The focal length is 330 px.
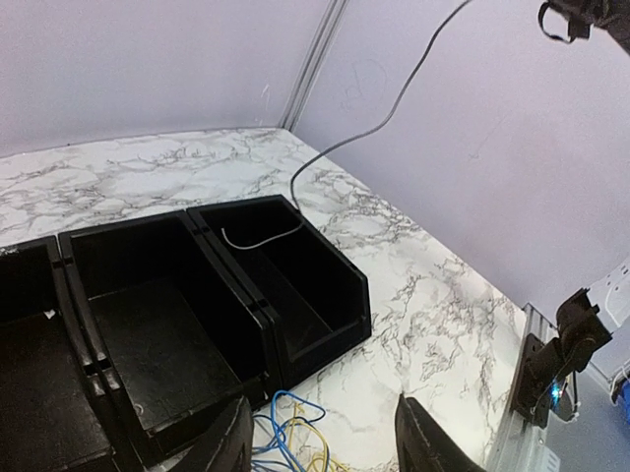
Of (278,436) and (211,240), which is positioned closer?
(278,436)

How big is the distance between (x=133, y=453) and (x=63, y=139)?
51.7cm

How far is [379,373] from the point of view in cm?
32.9

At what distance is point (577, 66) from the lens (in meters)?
0.420

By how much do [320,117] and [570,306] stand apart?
26.84 inches

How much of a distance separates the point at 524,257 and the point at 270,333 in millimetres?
566

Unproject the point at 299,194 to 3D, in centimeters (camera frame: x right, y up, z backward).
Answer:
(-3.7, 8.2, -56.0)

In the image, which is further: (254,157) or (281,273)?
(254,157)

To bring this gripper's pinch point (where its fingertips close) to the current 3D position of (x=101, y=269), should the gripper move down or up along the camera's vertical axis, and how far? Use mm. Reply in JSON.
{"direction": "up", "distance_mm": 29}

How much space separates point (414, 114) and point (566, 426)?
646 millimetres

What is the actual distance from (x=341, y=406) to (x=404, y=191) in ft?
1.736

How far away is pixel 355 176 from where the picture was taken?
77.6cm

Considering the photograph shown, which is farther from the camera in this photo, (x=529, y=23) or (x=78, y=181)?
(x=529, y=23)

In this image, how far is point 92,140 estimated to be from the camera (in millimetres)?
468

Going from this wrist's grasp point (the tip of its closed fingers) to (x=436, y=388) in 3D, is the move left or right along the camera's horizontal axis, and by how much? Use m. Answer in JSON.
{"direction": "right", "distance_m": 0.130}

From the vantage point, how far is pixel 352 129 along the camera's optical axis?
74.8 centimetres

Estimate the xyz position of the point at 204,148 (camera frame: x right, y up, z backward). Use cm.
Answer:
(-21.3, 17.0, -56.4)

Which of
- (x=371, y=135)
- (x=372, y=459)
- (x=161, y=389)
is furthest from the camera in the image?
(x=371, y=135)

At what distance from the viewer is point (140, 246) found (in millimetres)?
265

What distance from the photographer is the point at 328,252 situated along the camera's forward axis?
0.331 m

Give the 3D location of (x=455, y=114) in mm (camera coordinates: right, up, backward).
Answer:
(269, 257, -598)

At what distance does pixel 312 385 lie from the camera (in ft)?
0.949

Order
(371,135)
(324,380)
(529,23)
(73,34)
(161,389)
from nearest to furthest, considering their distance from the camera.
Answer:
(161,389)
(324,380)
(73,34)
(529,23)
(371,135)

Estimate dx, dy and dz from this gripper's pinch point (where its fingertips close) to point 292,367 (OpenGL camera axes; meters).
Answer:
(-0.023, -0.044, -0.153)

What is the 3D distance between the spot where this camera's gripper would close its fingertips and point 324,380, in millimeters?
222

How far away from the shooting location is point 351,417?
0.276 m

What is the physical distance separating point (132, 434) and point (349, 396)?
20.2cm
